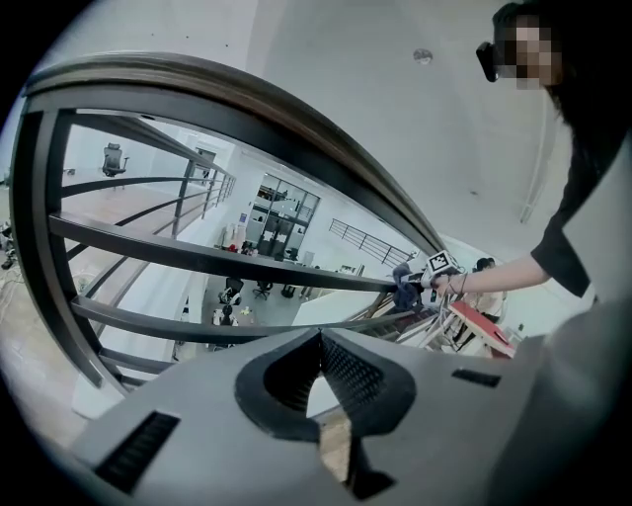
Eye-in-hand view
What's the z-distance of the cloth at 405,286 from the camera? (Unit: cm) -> 46.5 cm.
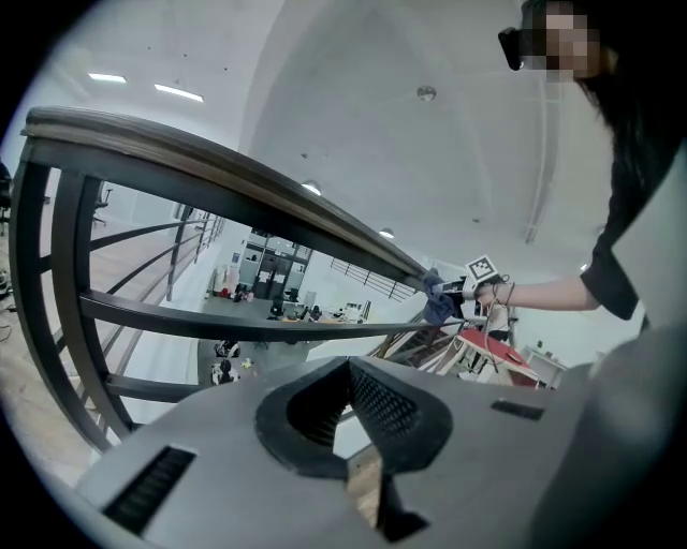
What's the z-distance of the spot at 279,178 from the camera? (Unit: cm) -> 20.4 cm.
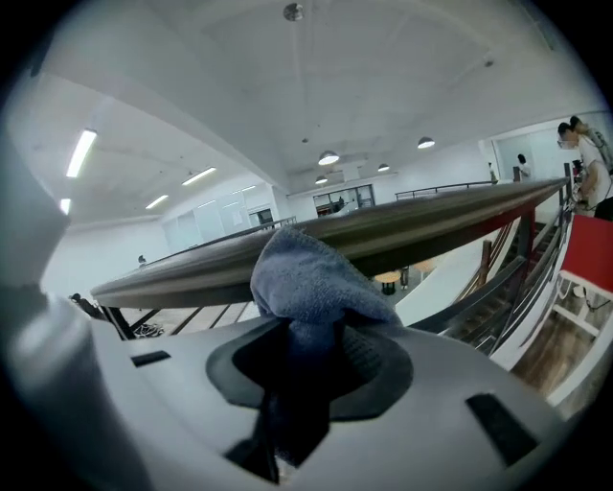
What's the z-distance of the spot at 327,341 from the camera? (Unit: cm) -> 9.2 cm.
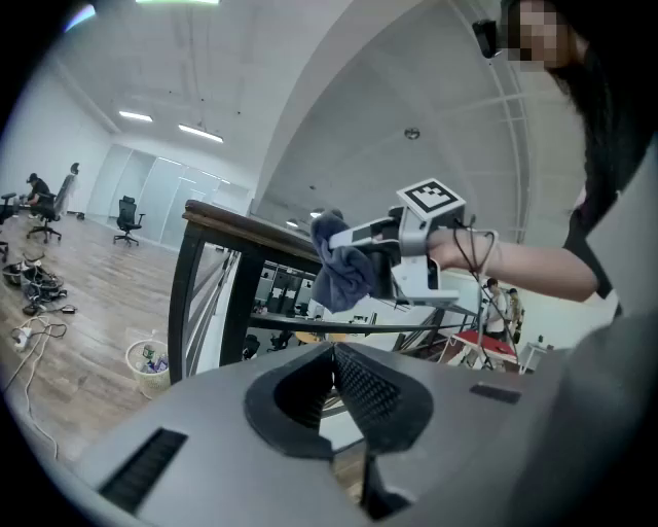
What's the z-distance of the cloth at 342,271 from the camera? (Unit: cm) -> 20.8 cm.
